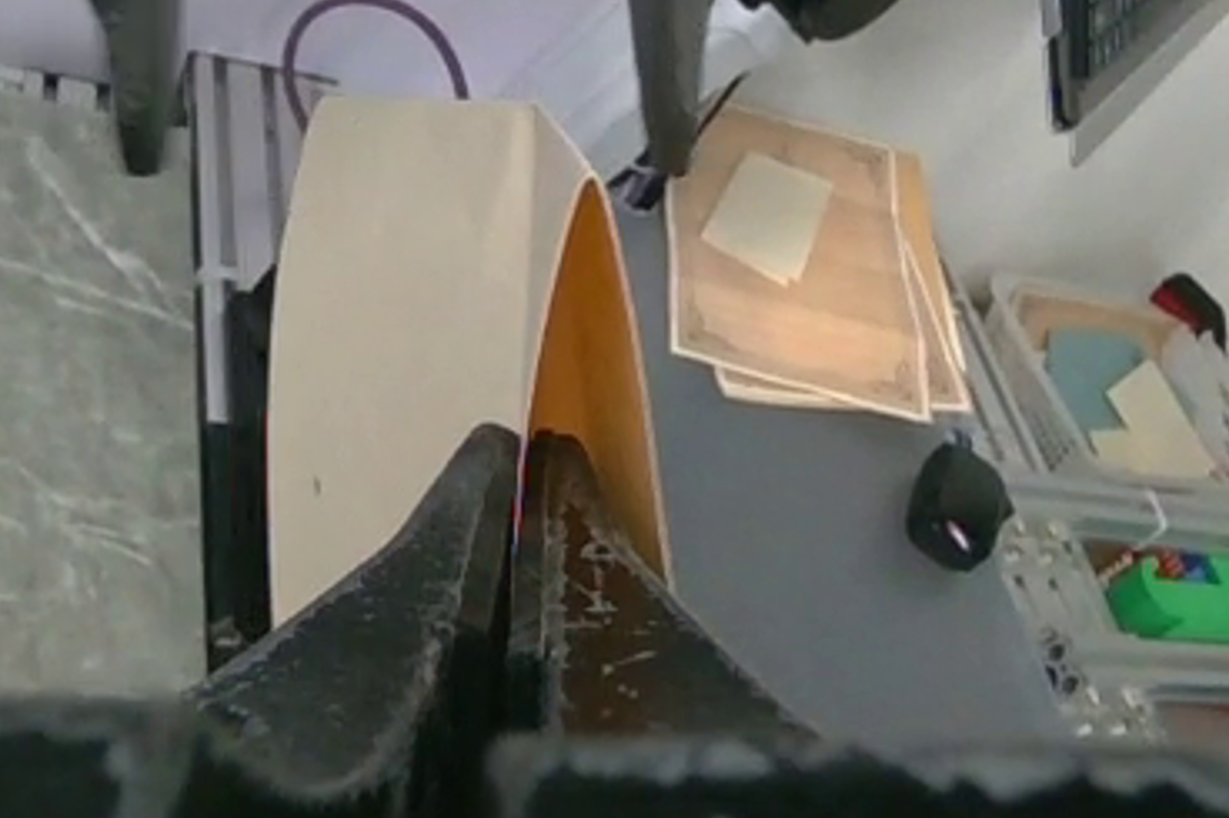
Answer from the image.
The physical width of the paper seen at (x=773, y=201) comes out to 0.08 m.
The paper seen at (x=773, y=201) has a depth from the camera of 1.02 m.
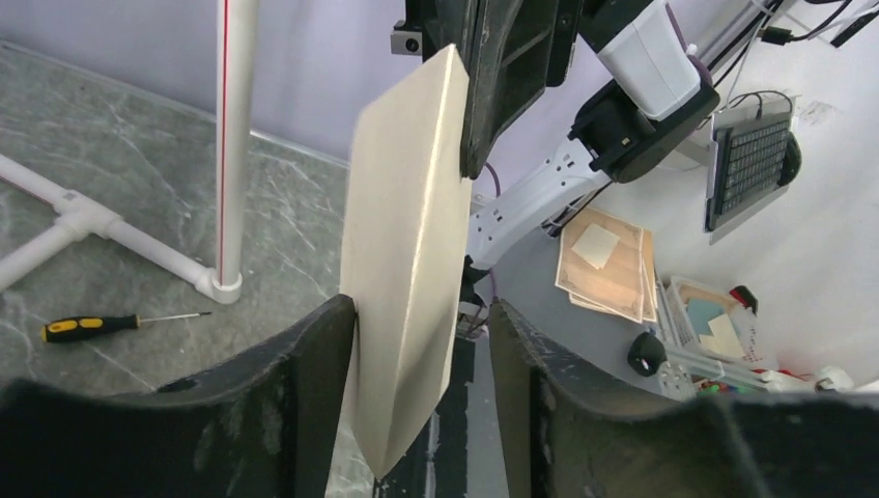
The paper seen at (x=596, y=243) has a depth from the camera of 0.94 m.
